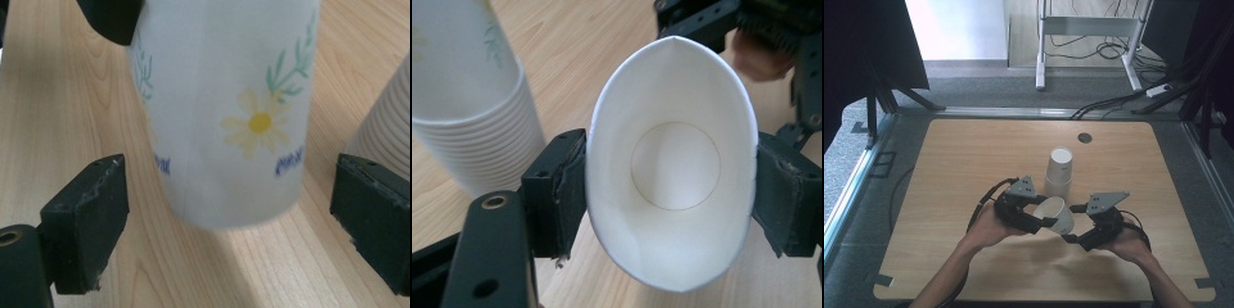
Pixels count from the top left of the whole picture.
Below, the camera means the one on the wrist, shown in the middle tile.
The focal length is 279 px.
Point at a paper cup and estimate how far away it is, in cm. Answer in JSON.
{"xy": [671, 186], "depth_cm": 13.9}
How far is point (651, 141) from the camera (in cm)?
13.7
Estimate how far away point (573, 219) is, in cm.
8.9
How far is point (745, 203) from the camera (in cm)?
9.5
